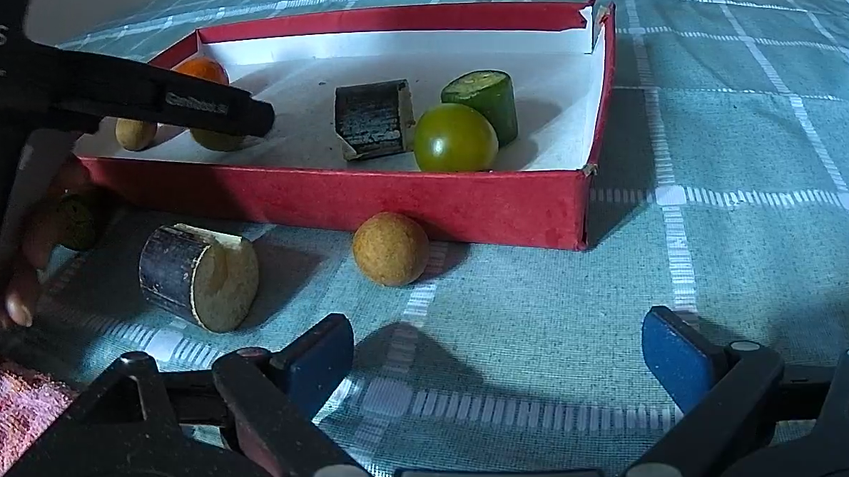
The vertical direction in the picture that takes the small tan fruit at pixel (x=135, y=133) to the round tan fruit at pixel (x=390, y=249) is down.
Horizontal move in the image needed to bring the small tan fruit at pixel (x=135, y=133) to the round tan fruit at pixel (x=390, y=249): right.
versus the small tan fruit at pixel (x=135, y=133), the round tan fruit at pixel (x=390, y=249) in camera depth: closer
